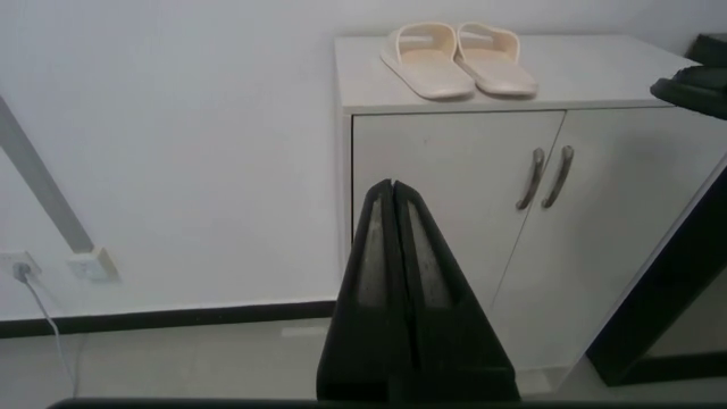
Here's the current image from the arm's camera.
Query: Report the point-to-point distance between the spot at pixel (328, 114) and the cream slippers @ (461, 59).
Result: 25.3 cm
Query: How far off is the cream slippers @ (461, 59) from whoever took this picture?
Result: 40.8 cm
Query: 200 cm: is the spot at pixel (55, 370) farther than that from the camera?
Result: No
